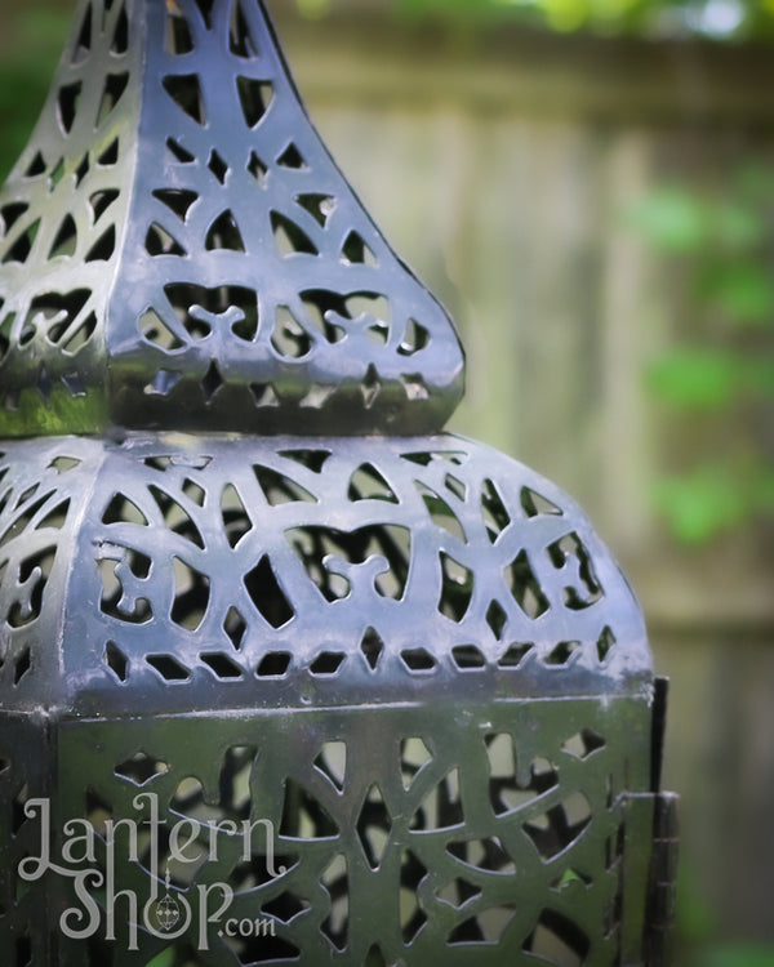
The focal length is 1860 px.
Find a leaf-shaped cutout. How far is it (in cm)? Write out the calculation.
Location: (268, 595)
Edges: (256, 565), (281, 625)
Span in pixels = sqrt((281 - 256)^2 + (625 - 565)^2) = 65 px
Real span ≈ 1.8 cm
Distance from the camera = focal length * real span / span in pixels = 1860 * 1.8 / 65 = 51.5 cm
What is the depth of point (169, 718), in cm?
41.0
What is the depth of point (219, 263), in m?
0.446
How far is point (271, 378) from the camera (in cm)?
44.5
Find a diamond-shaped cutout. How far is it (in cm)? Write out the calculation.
Location: (374, 827)
Edges: (374, 783), (374, 868)
Span in pixels = 868 - 783 = 85 px
Real span ≈ 2.3 cm
Distance from the camera = focal length * real span / span in pixels = 1860 * 2.3 / 85 = 50.3 cm
